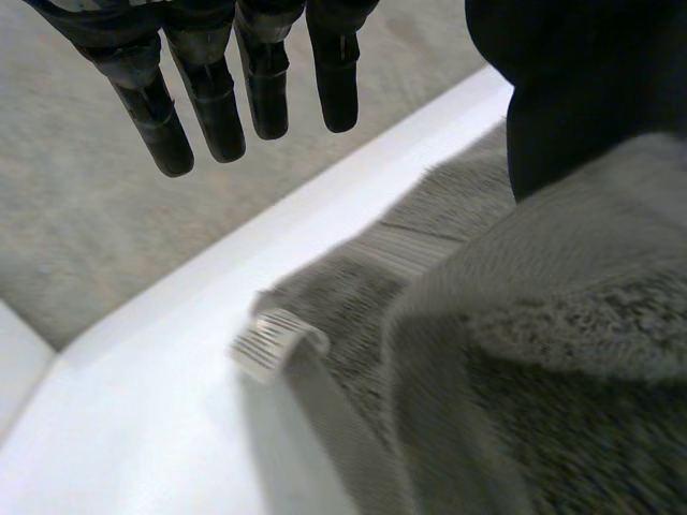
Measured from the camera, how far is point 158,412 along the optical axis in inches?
9.84

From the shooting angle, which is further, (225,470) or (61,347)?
(61,347)

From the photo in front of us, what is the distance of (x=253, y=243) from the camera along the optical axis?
17.96 inches

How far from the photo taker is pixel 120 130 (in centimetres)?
48.0

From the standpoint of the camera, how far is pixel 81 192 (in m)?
0.481

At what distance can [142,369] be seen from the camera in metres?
0.315

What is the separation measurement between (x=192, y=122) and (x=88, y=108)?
0.360ft

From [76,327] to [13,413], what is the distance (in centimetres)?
15.5

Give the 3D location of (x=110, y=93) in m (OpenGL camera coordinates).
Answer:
(-0.263, 0.188, -0.468)

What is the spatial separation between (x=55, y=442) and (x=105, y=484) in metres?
0.104

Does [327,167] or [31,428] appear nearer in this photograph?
[31,428]

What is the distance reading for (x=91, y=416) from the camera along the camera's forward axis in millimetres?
293

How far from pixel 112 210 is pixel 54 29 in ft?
0.639

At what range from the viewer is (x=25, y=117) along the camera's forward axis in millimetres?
447

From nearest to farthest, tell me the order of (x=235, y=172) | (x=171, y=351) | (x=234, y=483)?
(x=234, y=483)
(x=171, y=351)
(x=235, y=172)

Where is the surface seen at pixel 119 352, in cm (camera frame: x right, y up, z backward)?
(-20.1, -8.2, -37.5)

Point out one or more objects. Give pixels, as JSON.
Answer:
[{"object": "small white tag", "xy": [274, 341]}]

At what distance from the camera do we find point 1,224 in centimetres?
46.2
